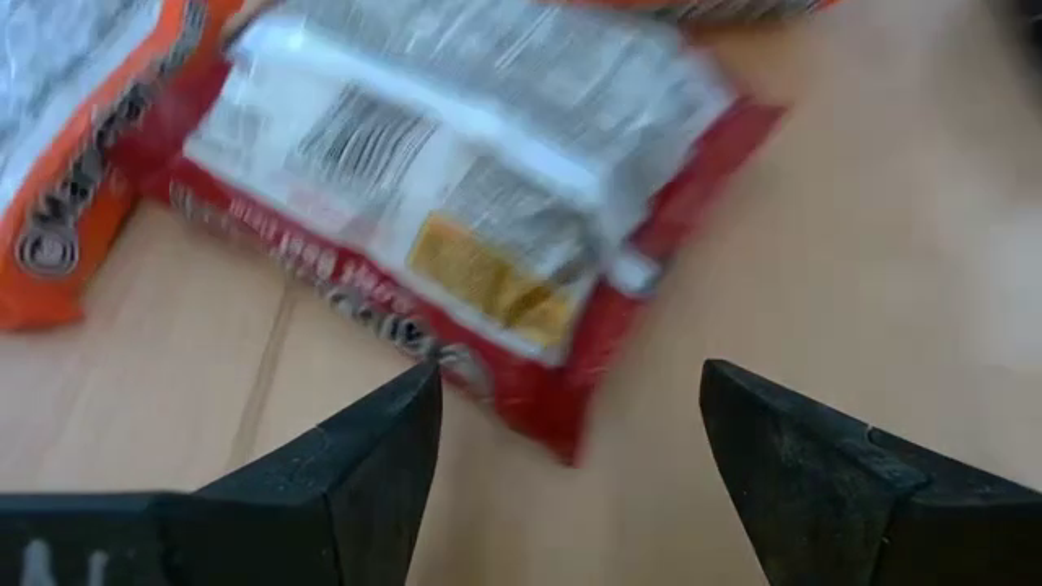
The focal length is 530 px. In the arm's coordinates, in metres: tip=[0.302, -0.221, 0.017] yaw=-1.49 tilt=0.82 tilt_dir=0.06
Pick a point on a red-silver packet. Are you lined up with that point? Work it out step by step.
Red-silver packet: pixel (472, 244)
Where the gripper would land, going straight down: (565, 415)
Offset right in the picture ≈ -0.022 m
Offset up in the picture ≈ 0.031 m
Picture right, in the arm's axes = (cos(yaw), sin(yaw)) = (cos(-1.49), sin(-1.49)) = (0.081, -0.997)
Picture up, in the arm's axes = (-sin(yaw), cos(yaw)) = (0.997, 0.081)
Move = offset right × picture right + offset up × picture up = -0.022 × (0.081, -0.997) + 0.031 × (0.997, 0.081) = (0.029, 0.024) m
Goal = tip + move = (0.302, -0.221) + (0.029, 0.024) = (0.331, -0.197) m
Distance to move = √(0.029² + 0.024²) = 0.038 m
Lined up (within 0.02 m)? 0.038 ≥ 0.02, so no
